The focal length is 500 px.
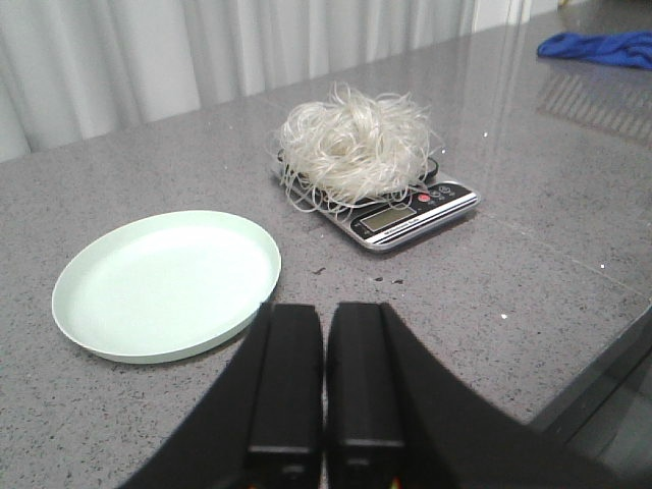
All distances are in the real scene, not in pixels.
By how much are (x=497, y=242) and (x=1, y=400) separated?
1.381 feet

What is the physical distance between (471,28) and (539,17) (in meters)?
0.241

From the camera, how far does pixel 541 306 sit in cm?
40.4

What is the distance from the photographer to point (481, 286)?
0.427m

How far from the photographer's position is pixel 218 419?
73 mm

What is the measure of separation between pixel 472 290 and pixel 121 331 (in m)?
0.285

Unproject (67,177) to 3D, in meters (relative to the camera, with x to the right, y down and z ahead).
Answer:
(-0.319, -0.054, 0.620)

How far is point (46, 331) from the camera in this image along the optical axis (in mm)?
399

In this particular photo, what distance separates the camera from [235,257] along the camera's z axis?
46.6 centimetres

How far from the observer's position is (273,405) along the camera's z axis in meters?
0.079

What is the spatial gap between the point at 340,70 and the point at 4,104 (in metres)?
0.544

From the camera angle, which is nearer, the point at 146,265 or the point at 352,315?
the point at 352,315

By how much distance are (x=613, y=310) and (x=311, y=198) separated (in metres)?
0.290

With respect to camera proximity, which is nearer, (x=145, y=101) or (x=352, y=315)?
(x=352, y=315)

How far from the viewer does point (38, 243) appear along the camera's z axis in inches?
19.83

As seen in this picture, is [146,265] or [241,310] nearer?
[241,310]

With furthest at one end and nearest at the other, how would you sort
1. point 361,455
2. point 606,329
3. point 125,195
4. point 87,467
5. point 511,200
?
point 125,195 → point 511,200 → point 606,329 → point 87,467 → point 361,455

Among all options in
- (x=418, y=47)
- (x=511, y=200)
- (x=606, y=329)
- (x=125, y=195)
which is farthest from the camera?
(x=418, y=47)

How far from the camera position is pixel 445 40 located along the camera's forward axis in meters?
1.070

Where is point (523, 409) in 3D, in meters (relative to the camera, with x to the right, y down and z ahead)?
(0.127, 0.121, 0.326)

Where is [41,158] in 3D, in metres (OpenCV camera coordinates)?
(-0.379, -0.084, 0.670)

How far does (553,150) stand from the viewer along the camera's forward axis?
2.086 ft
